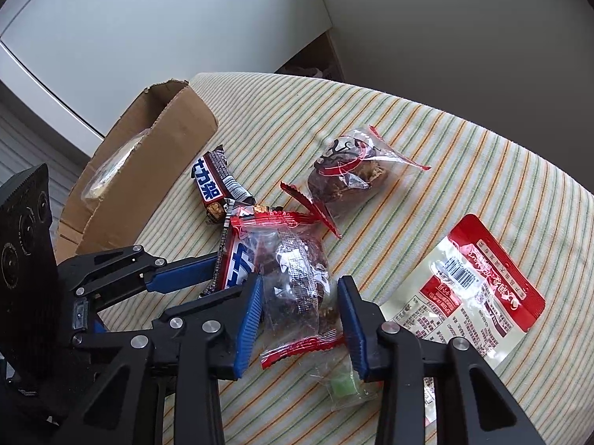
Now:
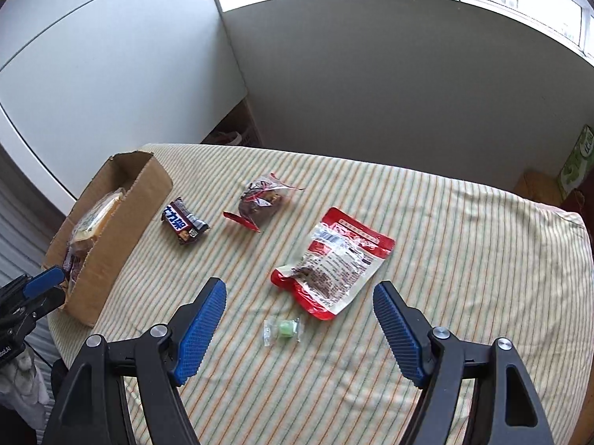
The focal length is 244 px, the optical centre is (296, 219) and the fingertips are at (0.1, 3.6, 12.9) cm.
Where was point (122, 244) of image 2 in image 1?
[137, 205]
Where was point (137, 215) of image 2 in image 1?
[159, 168]
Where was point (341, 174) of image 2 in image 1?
[483, 153]
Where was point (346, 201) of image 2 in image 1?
[489, 207]
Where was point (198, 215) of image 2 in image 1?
[242, 178]
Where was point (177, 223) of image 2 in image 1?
[208, 188]
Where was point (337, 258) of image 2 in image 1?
[466, 322]
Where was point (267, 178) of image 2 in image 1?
[365, 134]
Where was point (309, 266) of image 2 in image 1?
[418, 331]
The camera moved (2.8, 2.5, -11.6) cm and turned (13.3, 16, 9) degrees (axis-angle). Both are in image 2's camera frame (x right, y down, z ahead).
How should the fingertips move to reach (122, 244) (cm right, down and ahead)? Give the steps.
Match in image 1: (137, 205)
Lens distortion: too large to triangulate
Estimated depth ≈ 26.3 cm
Right of the camera ≈ -23.3 cm
Down from the camera ≈ 3.3 cm
From the fingertips = (right, down, depth) - fingertips = (-23.3, 3.3, 26.3) - (0.1, 3.6, 12.9) = (-23.4, -0.3, 13.4) cm
If I closed now, would that point be between the fingertips? no
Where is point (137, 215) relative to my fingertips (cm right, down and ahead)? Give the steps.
Match in image 1: (159, 168)
Lens distortion: too large to triangulate
Estimated depth ≈ 28.0 cm
Right of the camera ≈ -21.7 cm
Down from the camera ≈ -0.4 cm
From the fingertips = (right, down, depth) - fingertips = (-21.7, -0.4, 28.0) - (0.1, 3.6, 12.9) = (-21.8, -4.0, 15.1) cm
If I closed now, would that point be between the fingertips? no
